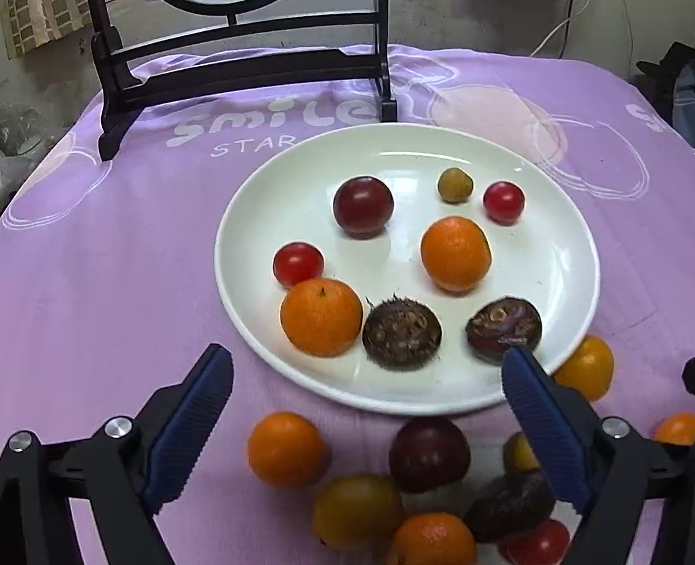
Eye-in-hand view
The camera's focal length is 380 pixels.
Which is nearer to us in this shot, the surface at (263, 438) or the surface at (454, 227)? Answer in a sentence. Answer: Of the surface at (263, 438) and the surface at (454, 227), the lower depth value goes to the surface at (263, 438).
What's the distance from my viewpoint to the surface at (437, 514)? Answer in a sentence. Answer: Looking through the camera, the surface at (437, 514) is about 143mm away.
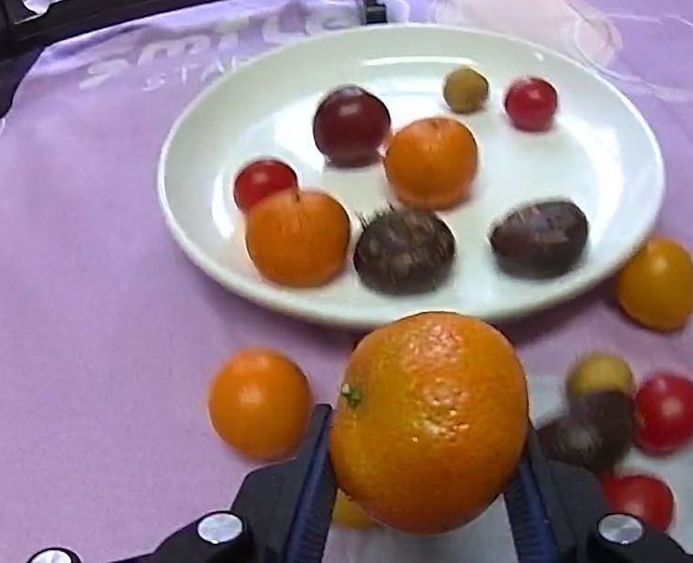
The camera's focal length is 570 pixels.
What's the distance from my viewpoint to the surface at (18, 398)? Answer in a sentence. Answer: Looking through the camera, the surface at (18, 398) is about 226mm away.
